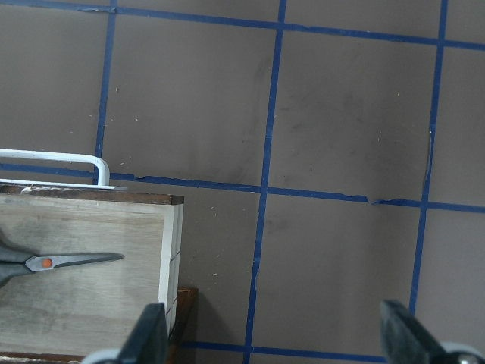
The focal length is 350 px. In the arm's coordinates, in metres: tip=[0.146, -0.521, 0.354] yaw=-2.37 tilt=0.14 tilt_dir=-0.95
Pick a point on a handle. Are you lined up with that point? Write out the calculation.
Handle: at (7, 153)
Going straight down, the gripper lands at: (250, 231)
Offset right in the image: about -0.253 m
Offset up in the image: about 0.103 m
Image right, in the arm's axes = (cos(yaw), sin(yaw)) = (cos(-2.37), sin(-2.37)) = (-0.717, -0.697)
Image up, in the arm's axes = (-sin(yaw), cos(yaw)) = (0.697, -0.717)
Move = offset right * image right + offset up * image up = -0.253 * (-0.717, -0.697) + 0.103 * (0.697, -0.717) = (0.253, 0.102) m
Target = tip + move = (0.146, -0.521) + (0.253, 0.102) = (0.399, -0.419) m
Distance to move = sqrt(0.253^2 + 0.102^2) = 0.273 m
Lined up (within 0.02 m)? 0.273 >= 0.02, so no
